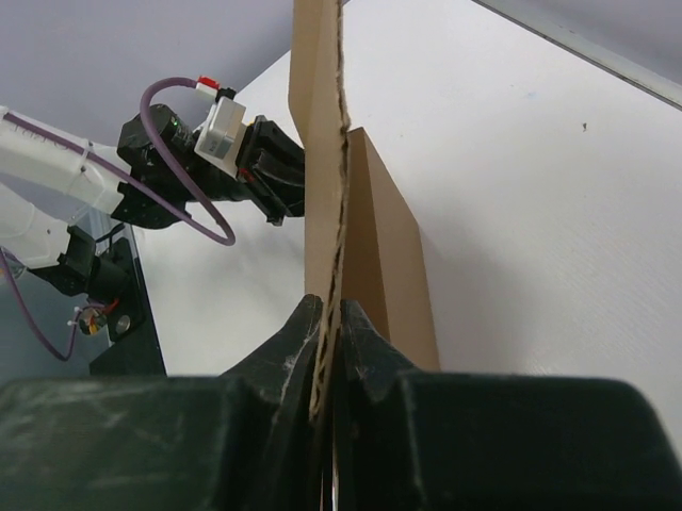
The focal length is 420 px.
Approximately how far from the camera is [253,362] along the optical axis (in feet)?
0.276

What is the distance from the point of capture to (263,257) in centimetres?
60.7

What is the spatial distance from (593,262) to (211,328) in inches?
18.92

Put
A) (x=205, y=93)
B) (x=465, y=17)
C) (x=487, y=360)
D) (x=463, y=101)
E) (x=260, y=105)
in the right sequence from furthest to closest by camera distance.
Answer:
(x=260, y=105) > (x=465, y=17) > (x=463, y=101) > (x=487, y=360) > (x=205, y=93)

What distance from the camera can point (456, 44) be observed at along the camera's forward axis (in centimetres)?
61.9

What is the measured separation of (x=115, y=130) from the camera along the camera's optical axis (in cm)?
81.6

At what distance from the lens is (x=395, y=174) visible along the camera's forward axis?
1.862ft

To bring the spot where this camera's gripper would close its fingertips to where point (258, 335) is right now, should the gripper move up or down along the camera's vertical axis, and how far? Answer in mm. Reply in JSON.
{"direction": "down", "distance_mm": 92}

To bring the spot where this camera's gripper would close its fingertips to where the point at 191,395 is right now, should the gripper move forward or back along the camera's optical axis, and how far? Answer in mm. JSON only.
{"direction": "back", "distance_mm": 117}

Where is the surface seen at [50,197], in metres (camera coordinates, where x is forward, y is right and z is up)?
(0.857, -0.595, 0.114)

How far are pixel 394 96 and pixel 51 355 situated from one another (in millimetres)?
722

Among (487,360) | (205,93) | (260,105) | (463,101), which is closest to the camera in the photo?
(205,93)

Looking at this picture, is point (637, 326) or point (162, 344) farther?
point (162, 344)

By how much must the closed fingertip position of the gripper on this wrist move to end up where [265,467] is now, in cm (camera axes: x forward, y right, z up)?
(-10.6, -0.5, -0.4)

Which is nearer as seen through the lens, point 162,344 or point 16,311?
point 162,344

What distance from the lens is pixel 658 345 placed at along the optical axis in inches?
14.41

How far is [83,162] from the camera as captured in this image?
43.8cm

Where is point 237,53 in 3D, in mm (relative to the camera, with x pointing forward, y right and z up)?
(813, -198, 389)

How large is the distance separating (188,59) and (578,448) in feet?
2.930

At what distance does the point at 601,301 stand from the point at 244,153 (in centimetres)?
37.4

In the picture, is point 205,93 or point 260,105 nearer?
point 205,93

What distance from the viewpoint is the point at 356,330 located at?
105mm

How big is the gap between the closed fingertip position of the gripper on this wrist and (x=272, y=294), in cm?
43.4

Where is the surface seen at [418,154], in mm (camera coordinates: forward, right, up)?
(565, 108, 132)

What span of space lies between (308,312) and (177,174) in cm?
35.1

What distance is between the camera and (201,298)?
0.626 meters

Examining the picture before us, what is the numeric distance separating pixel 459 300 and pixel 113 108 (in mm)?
727
